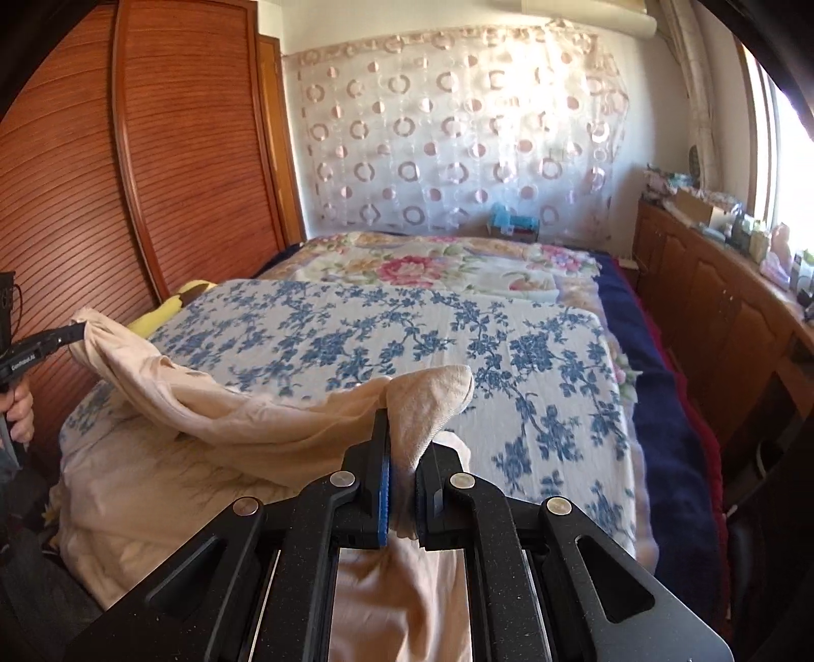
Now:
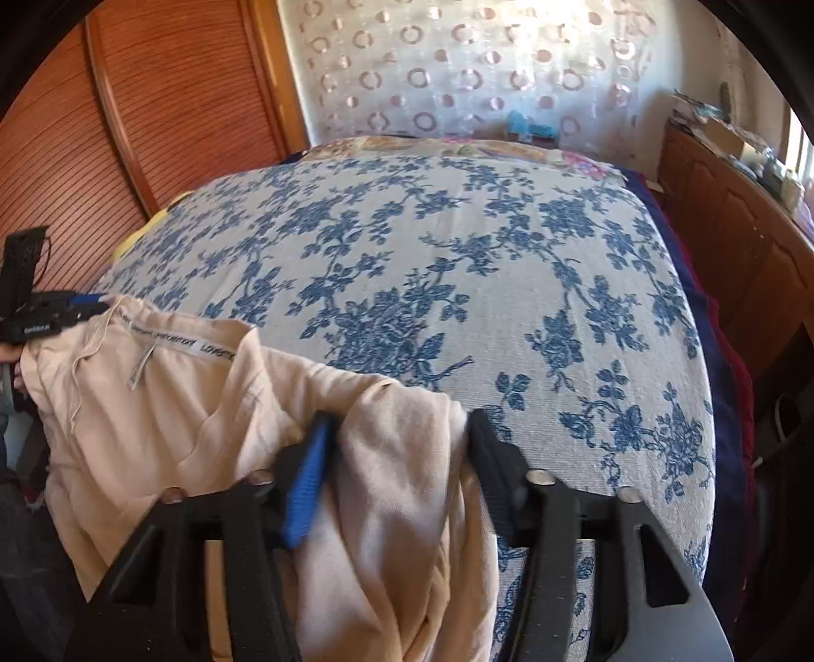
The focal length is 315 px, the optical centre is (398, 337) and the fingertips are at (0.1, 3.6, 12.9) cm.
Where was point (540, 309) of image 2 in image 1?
[503, 438]
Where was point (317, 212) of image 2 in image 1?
[333, 345]
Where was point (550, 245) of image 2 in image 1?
[515, 382]
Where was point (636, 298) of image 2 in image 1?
[578, 419]
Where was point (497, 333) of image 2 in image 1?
[472, 458]
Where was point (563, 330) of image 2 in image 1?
[519, 452]
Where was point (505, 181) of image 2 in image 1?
[485, 318]
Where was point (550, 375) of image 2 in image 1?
[507, 484]
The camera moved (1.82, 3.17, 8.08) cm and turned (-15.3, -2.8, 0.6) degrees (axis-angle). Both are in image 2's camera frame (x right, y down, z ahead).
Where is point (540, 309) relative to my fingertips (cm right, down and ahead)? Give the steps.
Same point in image 1: (503, 438)
Lens distortion: too large to triangulate
Depth ≈ 16.3 cm
Right of the camera ≈ 8.0 cm
Down from the camera ≈ -1.5 cm
Offset = (right, down, depth) − fingertips = (8.0, -1.5, 16.3) − (0.1, 3.6, 12.9) = (7.9, -5.1, 3.4) cm
Between the fingers? no
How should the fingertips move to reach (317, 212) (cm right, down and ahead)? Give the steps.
Same point in image 1: (333, 345)
Lens distortion: too large to triangulate
Depth ≈ 27.4 cm
Right of the camera ≈ -7.6 cm
Down from the camera ≈ -11.8 cm
Offset = (right, down, depth) − fingertips = (-7.6, -11.8, 27.4) − (0.1, 3.6, 12.9) = (-7.7, -15.4, 14.5) cm
Between the fingers? no
